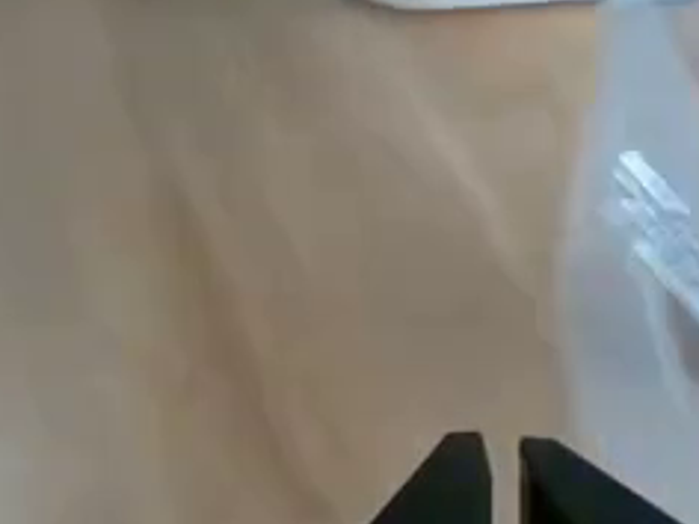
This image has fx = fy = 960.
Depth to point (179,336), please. roughly 198 mm
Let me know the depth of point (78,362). roughly 191 mm
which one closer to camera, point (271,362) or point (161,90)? point (271,362)
